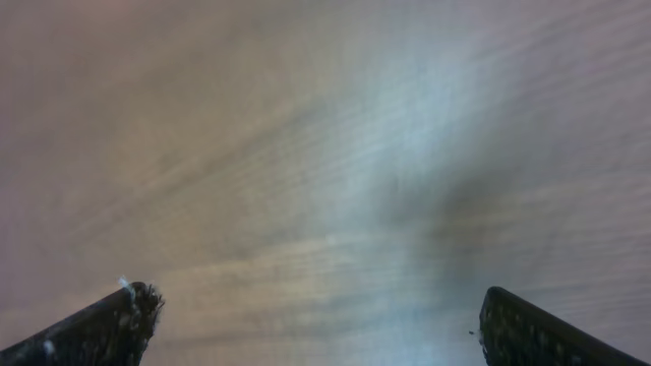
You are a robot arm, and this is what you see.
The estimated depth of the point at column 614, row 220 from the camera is 229 millimeters.
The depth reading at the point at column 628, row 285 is 230 millimeters.
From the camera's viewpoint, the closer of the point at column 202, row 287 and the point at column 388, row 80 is the point at column 388, row 80.
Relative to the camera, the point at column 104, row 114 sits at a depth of 373 millimeters.
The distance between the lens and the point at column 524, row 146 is 244 millimeters.
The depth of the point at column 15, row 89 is 419 millimeters.
